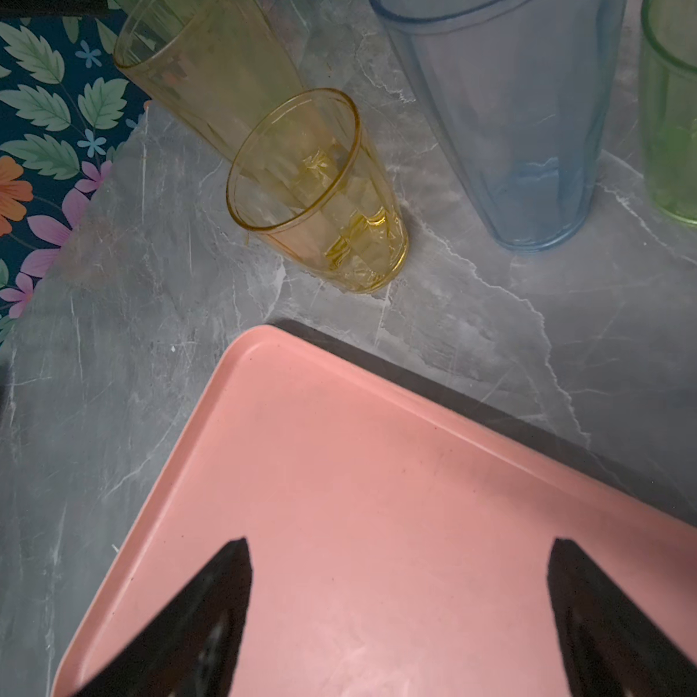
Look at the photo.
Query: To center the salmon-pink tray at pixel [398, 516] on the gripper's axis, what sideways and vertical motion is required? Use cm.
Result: 0.4 centimeters to the right, 8.5 centimeters down
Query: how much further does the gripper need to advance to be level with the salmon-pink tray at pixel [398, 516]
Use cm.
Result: 8.3 centimeters
